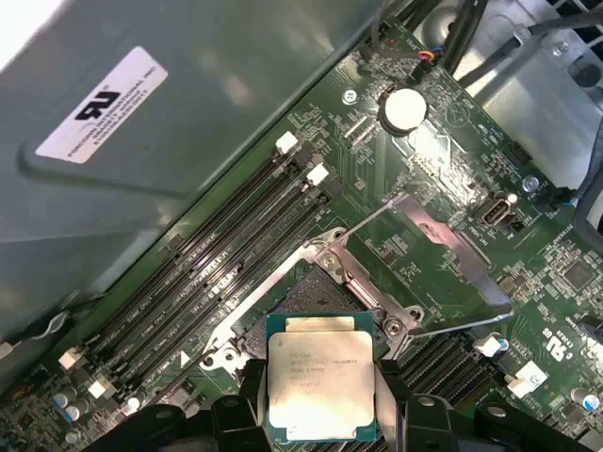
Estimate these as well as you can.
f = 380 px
**Question:** Tell me the distance from the viewpoint to the chip at (318, 380). Answer in centimeters.
**Answer:** 15.2 cm.

**Question:** Hey, which is nearer the camera, point (303, 43) or point (464, 266)?
**Answer:** Point (303, 43).

**Question:** How far back from the lens is the socket at (303, 295)? Answer in centimeters.
**Answer:** 18.7 cm.

**Question:** Does the gap between the lens and point (597, 256) exceed 10 cm? Return a boolean.
**Answer:** True

